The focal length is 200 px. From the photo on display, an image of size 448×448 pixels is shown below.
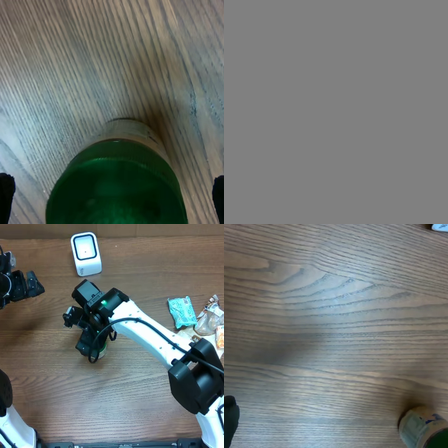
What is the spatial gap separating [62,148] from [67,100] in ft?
0.144

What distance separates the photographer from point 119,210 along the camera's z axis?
8.7 centimetres

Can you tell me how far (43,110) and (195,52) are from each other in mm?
135

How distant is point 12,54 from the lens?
0.174m

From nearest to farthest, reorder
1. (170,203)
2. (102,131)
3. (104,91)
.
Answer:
1. (170,203)
2. (102,131)
3. (104,91)

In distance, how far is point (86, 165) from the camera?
0.088m

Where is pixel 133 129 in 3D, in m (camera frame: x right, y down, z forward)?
(0.015, 0.012, 0.137)

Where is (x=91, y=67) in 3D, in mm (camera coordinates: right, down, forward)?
(-17, -37, 166)

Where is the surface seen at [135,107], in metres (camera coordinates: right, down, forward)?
(0.020, -0.004, 0.166)

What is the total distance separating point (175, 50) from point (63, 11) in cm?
9.5

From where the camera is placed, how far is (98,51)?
6.44 inches

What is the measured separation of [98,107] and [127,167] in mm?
91

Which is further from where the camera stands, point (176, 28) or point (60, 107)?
point (60, 107)

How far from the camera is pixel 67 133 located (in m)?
0.178

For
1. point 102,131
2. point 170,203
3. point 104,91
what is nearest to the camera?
point 170,203

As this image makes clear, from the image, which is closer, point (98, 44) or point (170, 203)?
point (170, 203)

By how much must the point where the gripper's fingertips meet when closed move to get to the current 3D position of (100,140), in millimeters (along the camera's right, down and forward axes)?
(-8, -19, 15)

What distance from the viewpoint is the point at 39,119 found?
0.180 metres

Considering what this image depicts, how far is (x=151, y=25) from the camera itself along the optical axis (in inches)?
6.10

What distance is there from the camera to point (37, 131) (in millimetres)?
182

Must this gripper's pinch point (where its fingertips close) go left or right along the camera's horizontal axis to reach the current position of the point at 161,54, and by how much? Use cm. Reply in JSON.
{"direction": "right", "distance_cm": 3.7}

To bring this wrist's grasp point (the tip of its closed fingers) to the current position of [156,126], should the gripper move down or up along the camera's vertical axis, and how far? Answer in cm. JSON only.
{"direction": "up", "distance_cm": 2.2}

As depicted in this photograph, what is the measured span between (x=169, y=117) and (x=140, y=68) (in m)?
0.046

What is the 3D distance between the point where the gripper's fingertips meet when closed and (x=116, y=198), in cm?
0.8

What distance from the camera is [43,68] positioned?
0.565 ft
